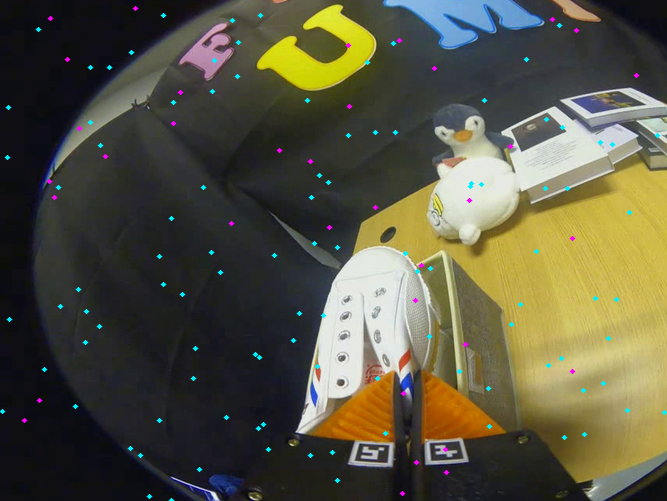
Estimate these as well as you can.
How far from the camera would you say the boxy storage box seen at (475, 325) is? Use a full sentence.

From the viewpoint of this photo, the boxy storage box seen at (475, 325) is 195 millimetres away.

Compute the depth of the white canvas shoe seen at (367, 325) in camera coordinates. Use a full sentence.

The depth of the white canvas shoe seen at (367, 325) is 153 millimetres.

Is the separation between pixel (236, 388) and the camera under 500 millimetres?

No.

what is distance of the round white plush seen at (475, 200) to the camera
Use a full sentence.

From where the picture was taken, the round white plush seen at (475, 200) is about 357 millimetres away.

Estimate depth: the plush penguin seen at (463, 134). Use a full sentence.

The range from the camera to the plush penguin seen at (463, 134) is 388 millimetres.

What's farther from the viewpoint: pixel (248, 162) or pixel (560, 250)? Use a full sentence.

Comparing pixel (248, 162) with pixel (560, 250), the object at greater depth is pixel (248, 162).

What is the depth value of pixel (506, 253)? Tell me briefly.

Pixel (506, 253) is at a depth of 339 millimetres.

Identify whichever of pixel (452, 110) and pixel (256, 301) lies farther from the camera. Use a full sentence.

Between pixel (452, 110) and pixel (256, 301), the more distant from the lens is pixel (256, 301).

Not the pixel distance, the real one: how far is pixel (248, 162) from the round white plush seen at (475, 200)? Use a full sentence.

distance from pixel (248, 162) to the round white plush seen at (475, 200) is roughly 799 millimetres

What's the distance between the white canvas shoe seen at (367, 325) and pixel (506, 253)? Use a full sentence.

In the real scene, the white canvas shoe seen at (367, 325) and pixel (506, 253) are separated by 317 millimetres, point to point.

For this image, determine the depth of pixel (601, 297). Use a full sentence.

The estimated depth of pixel (601, 297) from the camera is 174 millimetres.

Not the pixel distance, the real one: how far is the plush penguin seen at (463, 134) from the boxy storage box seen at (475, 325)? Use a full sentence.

The plush penguin seen at (463, 134) and the boxy storage box seen at (475, 325) are 397 millimetres apart.

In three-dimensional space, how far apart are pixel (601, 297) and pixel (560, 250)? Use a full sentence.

The direct distance between pixel (601, 297) and pixel (560, 250) works out to 107 millimetres.

